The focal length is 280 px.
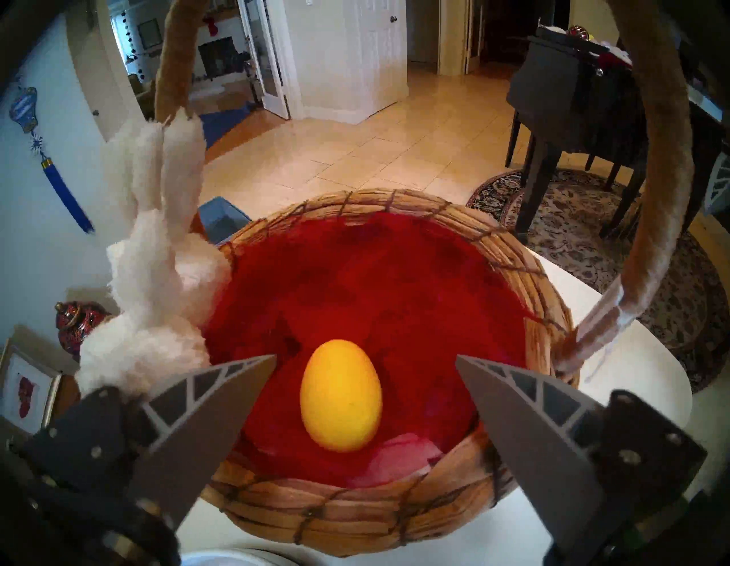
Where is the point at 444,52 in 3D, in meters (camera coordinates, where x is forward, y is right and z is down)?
(3.552, 1.156, -3.328)

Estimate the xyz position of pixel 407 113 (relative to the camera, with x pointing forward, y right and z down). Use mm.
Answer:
(2797, 448, -1783)

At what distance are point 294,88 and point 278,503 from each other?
3.511 metres

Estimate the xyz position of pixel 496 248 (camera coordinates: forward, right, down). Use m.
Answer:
(0.168, 0.082, -0.021)

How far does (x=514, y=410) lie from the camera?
75 millimetres

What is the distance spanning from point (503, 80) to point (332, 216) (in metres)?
4.890

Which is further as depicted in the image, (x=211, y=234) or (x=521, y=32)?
(x=521, y=32)

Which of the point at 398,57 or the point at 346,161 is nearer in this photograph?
the point at 346,161

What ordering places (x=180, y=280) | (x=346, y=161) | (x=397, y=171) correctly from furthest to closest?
(x=346, y=161)
(x=397, y=171)
(x=180, y=280)

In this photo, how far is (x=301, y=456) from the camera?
0.113 metres

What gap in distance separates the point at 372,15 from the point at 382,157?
5.009 ft

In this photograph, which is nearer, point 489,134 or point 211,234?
point 211,234

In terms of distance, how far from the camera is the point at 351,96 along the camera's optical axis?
8.392 ft

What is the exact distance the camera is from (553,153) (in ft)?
3.310

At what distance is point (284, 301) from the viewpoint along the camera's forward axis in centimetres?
17.8

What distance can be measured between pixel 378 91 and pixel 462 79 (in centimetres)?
178.8

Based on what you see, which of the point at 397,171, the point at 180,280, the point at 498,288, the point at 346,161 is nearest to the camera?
the point at 180,280

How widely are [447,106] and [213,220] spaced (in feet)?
9.138

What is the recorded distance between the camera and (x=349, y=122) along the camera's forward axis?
2.760 meters

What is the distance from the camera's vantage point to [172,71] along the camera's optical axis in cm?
8.6

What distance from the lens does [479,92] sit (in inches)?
125.03

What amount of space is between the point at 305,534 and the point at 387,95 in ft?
11.680

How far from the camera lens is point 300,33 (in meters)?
2.284
